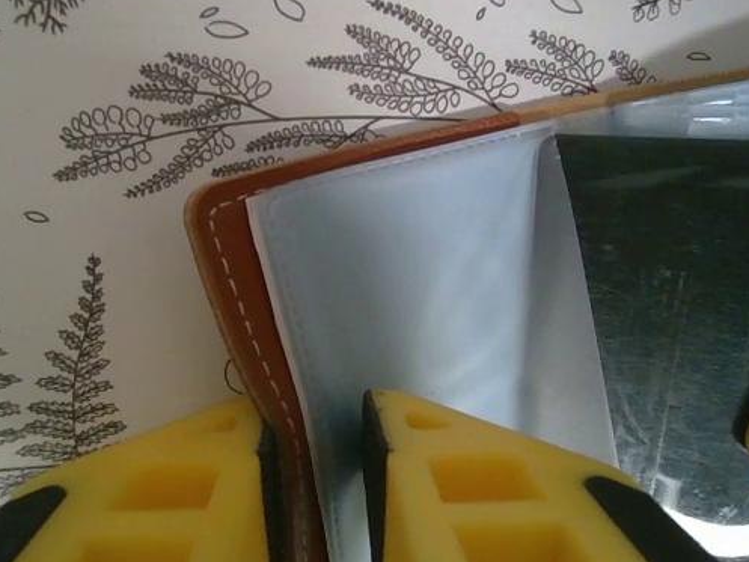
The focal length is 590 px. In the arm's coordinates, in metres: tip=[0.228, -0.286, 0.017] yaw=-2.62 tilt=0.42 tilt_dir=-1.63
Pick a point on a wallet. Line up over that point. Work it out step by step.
Wallet: pixel (409, 262)
Where the gripper would land: (323, 419)
Offset right in the image ≈ 0.014 m
Offset up in the image ≈ 0.024 m
Image right, in the arm's axes = (cos(yaw), sin(yaw)) = (cos(-2.62), sin(-2.62)) = (-0.867, -0.498)
Image up, in the arm's axes = (-sin(yaw), cos(yaw)) = (0.498, -0.867)
Move = offset right * image right + offset up * image up = 0.014 * (-0.867, -0.498) + 0.024 * (0.498, -0.867) = (0.000, -0.028) m
Goal = tip + move = (0.228, -0.286) + (0.000, -0.028) = (0.228, -0.314) m
Length of the move = sqrt(0.000^2 + (-0.028)^2) = 0.028 m
Lined up to begin with (within 0.02 m)? 0.028 >= 0.02, so no
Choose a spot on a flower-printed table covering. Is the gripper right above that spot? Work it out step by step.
Flower-printed table covering: pixel (82, 29)
Where the gripper would land: (323, 419)
Offset right in the image ≈ -0.035 m
Offset up in the image ≈ 0.060 m
Image right, in the arm's axes = (cos(yaw), sin(yaw)) = (cos(-2.62), sin(-2.62)) = (-0.867, -0.498)
Image up, in the arm's axes = (-sin(yaw), cos(yaw)) = (0.498, -0.867)
Move = offset right * image right + offset up * image up = -0.035 * (-0.867, -0.498) + 0.060 * (0.498, -0.867) = (0.060, -0.035) m
Goal = tip + move = (0.228, -0.286) + (0.060, -0.035) = (0.288, -0.321) m
Length of the move = sqrt(0.060^2 + (-0.035)^2) = 0.069 m
Lined up (within 0.02 m)? 0.069 >= 0.02, so no
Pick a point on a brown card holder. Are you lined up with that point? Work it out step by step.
Brown card holder: pixel (219, 226)
Where the gripper would land: (323, 419)
Offset right in the image ≈ -0.016 m
Offset up in the image ≈ 0.032 m
Image right, in the arm's axes = (cos(yaw), sin(yaw)) = (cos(-2.62), sin(-2.62)) = (-0.867, -0.498)
Image up, in the arm's axes = (-sin(yaw), cos(yaw)) = (0.498, -0.867)
Move = offset right * image right + offset up * image up = -0.016 * (-0.867, -0.498) + 0.032 * (0.498, -0.867) = (0.030, -0.020) m
Goal = tip + move = (0.228, -0.286) + (0.030, -0.020) = (0.258, -0.306) m
Length of the move = sqrt(0.030^2 + (-0.020)^2) = 0.036 m
Lined up (within 0.02 m)? 0.036 >= 0.02, so no
